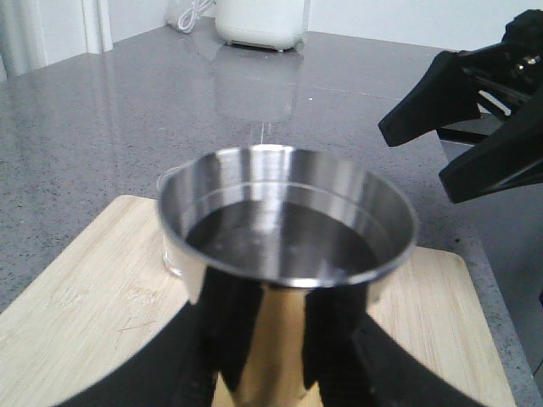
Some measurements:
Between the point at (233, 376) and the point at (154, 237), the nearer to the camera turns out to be the point at (233, 376).
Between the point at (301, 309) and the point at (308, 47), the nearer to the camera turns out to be the point at (301, 309).
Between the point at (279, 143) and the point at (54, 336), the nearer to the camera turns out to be the point at (54, 336).
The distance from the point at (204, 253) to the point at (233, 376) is 26 millimeters.
